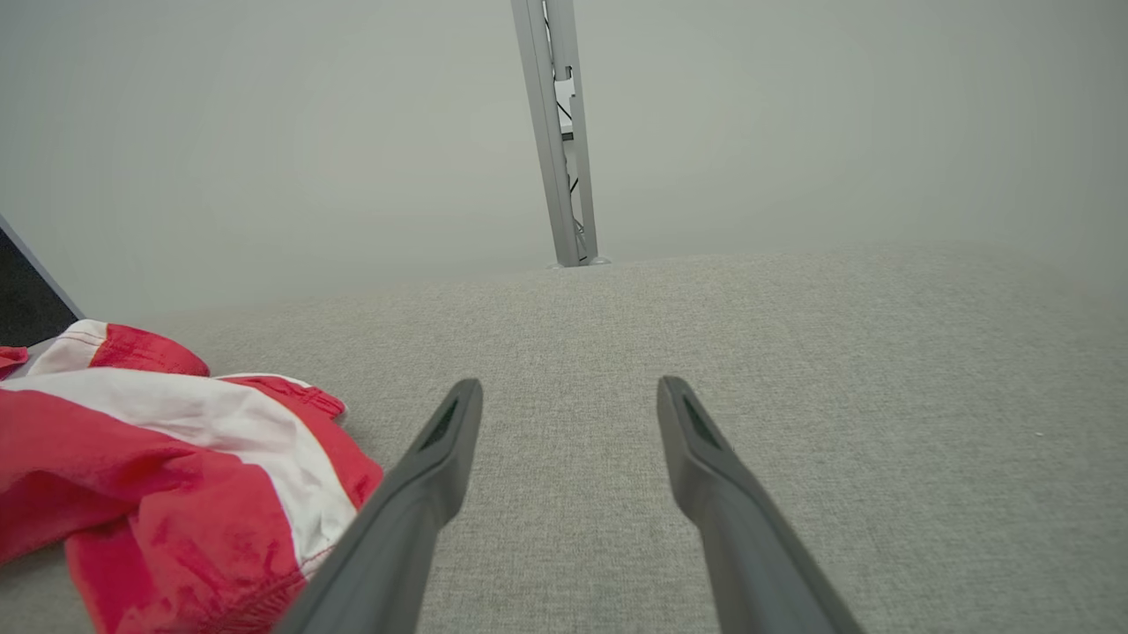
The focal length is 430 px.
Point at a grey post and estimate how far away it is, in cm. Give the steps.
Pixel: (555, 132)
Edges: (535, 134), (585, 128)
Apparent size = sqrt((585 - 535)^2 + (134 - 128)^2) = 50 px
True size: about 6.9 cm
Distance = focal length * true size / apparent size = 430 * 6.9 / 50 = 59.3 cm
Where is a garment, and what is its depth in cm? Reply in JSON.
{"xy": [158, 458], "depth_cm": 16.0}
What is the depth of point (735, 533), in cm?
6.8
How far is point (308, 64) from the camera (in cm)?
55.6
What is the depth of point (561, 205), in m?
0.65
